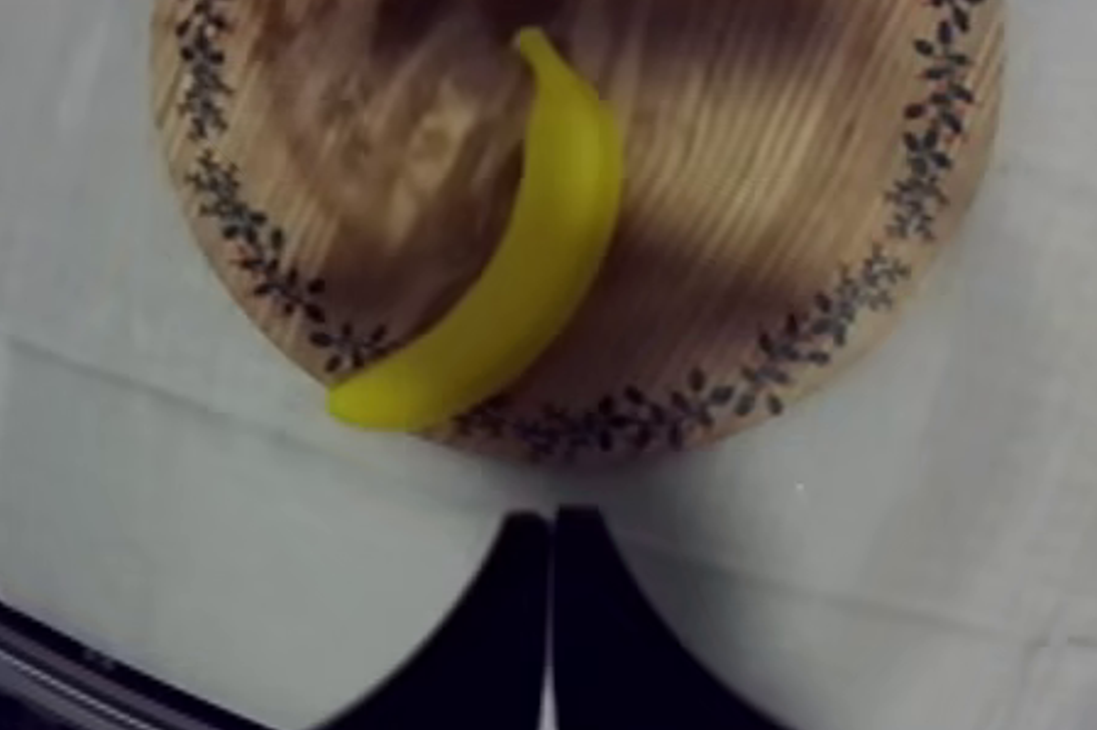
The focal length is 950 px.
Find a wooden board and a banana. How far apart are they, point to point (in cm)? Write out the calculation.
Wooden board: at (768, 1), depth ≈ 30.9 cm
Banana: at (470, 355), depth ≈ 29.9 cm
Difference in the image plane ≈ 15.6 cm
Depth difference = 30.9 - 29.9 = 1.0 cm
Straight-line distance = sqrt(difference in the image plane^2 + depth difference^2) = sqrt(15.6^2 + 1.0^2) = 15.6 cm
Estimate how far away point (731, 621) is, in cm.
35.0
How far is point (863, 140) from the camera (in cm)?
30.8
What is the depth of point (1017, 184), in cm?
31.5
